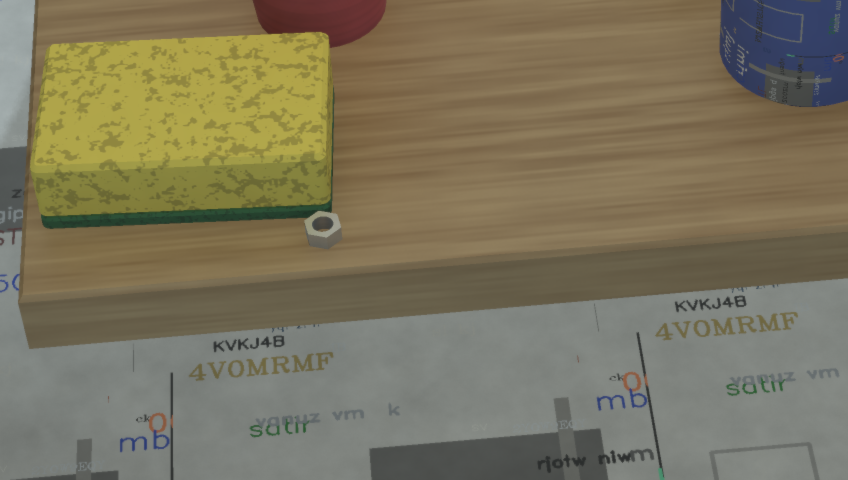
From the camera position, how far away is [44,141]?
0.962 meters

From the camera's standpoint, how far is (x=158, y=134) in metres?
0.962

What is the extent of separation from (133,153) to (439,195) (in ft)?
0.389

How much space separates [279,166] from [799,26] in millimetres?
205

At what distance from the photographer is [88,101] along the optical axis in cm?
97.6

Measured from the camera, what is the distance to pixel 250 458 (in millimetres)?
1992

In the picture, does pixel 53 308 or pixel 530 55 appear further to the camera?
pixel 530 55

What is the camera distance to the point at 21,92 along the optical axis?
2304 mm

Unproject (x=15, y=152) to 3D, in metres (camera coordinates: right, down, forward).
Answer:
(-0.362, -0.078, 2.249)

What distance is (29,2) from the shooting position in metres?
2.391

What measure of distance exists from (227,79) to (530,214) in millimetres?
129

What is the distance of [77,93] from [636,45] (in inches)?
8.97

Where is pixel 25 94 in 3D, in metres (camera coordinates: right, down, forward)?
(-0.362, -0.132, 2.301)

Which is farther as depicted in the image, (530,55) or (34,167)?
(530,55)

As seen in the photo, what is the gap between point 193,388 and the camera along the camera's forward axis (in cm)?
204.6

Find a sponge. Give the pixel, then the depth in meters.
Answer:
[184, 131], 0.962 meters

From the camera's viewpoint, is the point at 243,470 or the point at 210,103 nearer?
the point at 210,103

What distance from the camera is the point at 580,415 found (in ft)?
6.579
